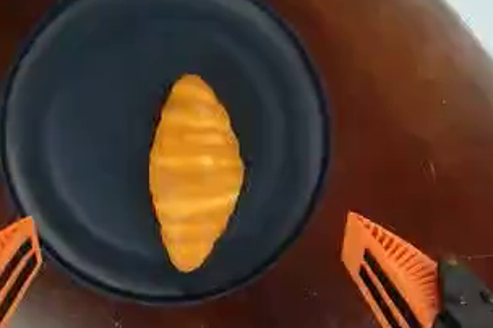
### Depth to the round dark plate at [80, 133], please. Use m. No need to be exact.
0.31 m

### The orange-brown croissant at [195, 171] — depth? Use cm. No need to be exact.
27 cm

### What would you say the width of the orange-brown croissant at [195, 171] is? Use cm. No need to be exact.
7 cm

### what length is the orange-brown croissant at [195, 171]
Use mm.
142 mm

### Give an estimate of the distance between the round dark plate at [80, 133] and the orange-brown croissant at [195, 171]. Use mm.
108 mm

